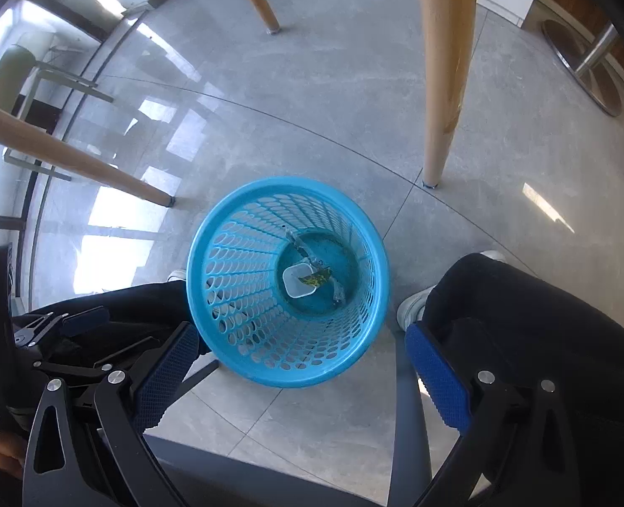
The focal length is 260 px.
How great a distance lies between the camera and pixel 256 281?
1.636ft

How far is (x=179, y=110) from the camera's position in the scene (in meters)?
0.659

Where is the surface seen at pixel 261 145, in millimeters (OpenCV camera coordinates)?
(-122, -265, 589)

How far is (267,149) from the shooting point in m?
0.585

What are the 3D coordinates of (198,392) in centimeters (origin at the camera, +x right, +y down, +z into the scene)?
(-32.5, 40.4, 62.0)

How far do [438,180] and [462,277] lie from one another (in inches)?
9.46

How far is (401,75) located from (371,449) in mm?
954

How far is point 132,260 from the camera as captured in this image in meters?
0.685

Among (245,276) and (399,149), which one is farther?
(399,149)

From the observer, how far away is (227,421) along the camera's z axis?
598 mm

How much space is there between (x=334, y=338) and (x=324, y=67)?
2.126 ft

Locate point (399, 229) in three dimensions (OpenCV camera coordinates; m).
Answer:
(0.182, -0.051, 0.517)

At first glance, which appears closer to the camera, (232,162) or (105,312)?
(105,312)

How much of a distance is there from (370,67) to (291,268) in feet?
1.795

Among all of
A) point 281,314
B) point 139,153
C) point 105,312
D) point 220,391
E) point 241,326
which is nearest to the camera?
point 105,312

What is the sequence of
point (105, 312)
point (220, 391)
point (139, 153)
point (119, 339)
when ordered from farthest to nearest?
point (139, 153)
point (220, 391)
point (119, 339)
point (105, 312)

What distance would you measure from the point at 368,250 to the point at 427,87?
0.202 m

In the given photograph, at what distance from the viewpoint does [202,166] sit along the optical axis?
2.056 ft

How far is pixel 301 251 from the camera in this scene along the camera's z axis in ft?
1.648

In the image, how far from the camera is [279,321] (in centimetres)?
48.9

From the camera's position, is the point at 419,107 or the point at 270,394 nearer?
the point at 419,107

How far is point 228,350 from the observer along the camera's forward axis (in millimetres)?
334

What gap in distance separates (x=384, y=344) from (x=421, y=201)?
316 millimetres
